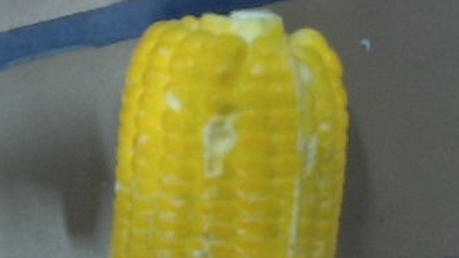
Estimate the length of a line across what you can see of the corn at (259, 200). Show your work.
True span ≈ 4.9 cm
Endpoints: (116, 190), (338, 206)
Span in the image = √((338 - 116)² + (206 - 190)²) = 223 px
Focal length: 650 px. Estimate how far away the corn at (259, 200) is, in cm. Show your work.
Depth = focal length × true span / span in the image = 650 × 4.9 / 223 = 14.3 cm
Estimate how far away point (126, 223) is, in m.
0.14
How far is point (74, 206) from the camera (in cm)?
17.6
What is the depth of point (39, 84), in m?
0.17
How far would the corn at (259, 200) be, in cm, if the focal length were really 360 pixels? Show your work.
Depth = focal length × true span / span in the image = 360 × 4.9 / 223 = 7.9 cm
